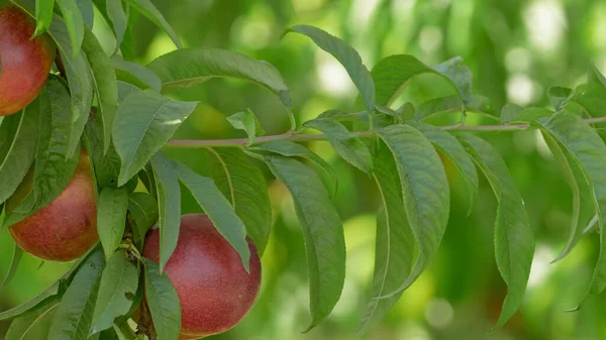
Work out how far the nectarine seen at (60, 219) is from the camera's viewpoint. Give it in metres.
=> 0.849 meters
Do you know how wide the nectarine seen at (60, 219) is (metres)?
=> 0.057 meters
